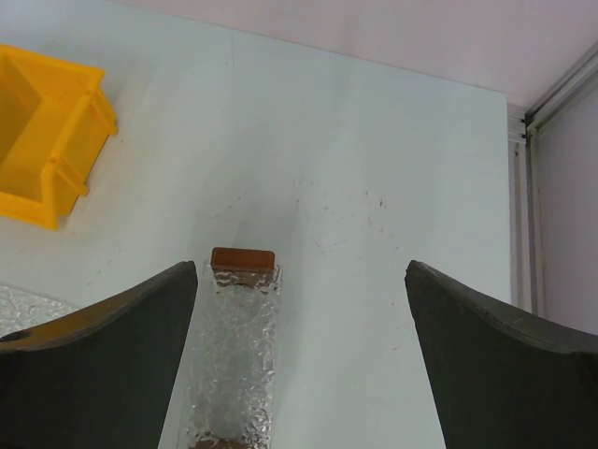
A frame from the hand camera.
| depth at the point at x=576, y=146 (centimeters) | 46.4 |
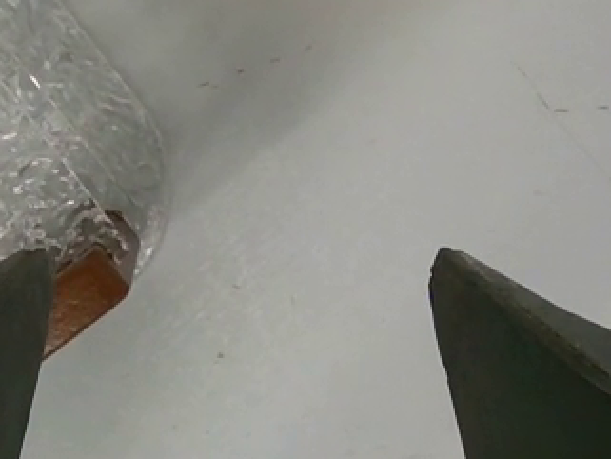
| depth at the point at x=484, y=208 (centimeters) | 34.0 |
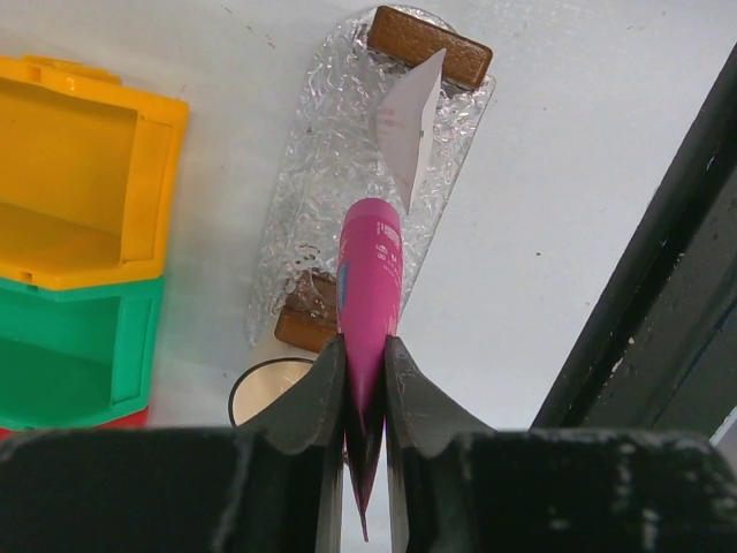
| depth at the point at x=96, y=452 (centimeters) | 3.3 |
